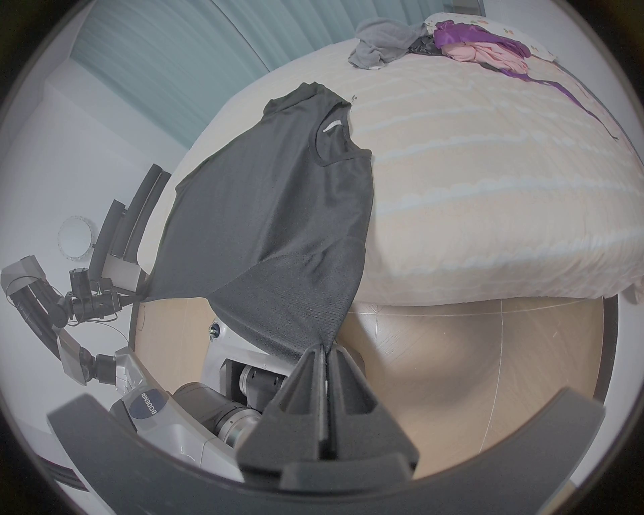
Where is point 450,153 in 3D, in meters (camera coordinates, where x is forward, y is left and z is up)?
(0.152, -0.148, 0.119)

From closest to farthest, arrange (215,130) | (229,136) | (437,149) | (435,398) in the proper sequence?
(437,149)
(435,398)
(229,136)
(215,130)

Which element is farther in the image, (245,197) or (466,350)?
(466,350)

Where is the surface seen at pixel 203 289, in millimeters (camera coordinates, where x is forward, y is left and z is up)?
(244, 190, -51)

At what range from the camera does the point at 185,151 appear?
1.843 meters

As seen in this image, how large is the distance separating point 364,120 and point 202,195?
40.4cm

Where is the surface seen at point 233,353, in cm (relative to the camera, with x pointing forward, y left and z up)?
(39.1, 23.1, -25.3)

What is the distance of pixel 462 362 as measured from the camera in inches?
14.25

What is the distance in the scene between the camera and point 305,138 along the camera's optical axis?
0.257 m

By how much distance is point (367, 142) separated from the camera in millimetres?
210

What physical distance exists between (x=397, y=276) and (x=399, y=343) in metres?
0.400

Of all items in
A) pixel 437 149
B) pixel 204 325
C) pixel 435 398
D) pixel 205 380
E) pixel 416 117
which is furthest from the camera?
pixel 204 325

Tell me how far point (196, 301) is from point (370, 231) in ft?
3.951

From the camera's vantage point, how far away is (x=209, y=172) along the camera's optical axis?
408mm

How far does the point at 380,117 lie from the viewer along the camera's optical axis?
0.717 ft

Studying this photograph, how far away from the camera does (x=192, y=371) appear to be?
0.786 m

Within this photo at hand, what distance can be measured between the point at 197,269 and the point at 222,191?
0.176 meters

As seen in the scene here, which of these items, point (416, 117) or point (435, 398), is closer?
point (416, 117)

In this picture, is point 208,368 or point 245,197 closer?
point 245,197

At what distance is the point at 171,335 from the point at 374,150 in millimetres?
1623

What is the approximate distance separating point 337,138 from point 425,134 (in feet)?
0.395

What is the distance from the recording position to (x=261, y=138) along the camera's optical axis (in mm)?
335

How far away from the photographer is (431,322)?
0.446 metres
